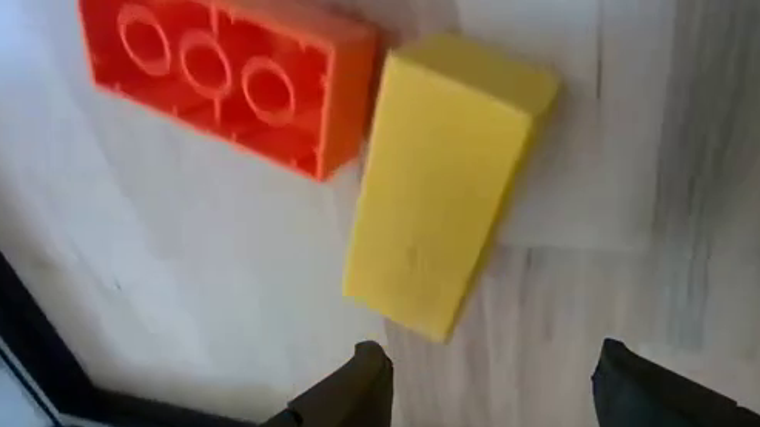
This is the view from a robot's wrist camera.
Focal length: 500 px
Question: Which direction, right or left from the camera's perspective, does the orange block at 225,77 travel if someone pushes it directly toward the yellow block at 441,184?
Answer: Right

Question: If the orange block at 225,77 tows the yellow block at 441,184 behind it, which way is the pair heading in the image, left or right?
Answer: Left

